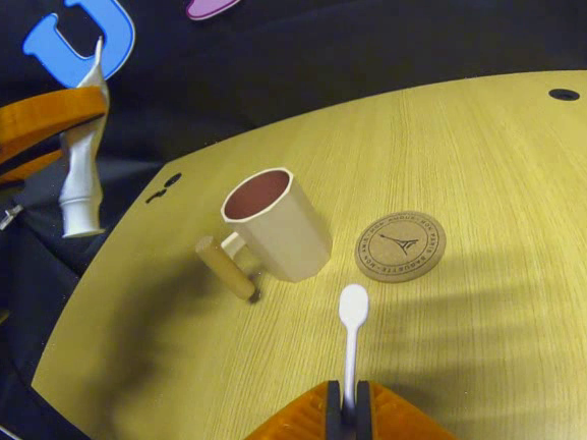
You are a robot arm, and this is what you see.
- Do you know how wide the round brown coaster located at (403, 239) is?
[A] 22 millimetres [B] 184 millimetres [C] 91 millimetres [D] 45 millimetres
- [C]
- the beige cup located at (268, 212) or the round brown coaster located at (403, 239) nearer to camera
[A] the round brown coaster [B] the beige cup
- [B]
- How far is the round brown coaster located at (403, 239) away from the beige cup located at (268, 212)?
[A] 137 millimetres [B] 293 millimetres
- [A]
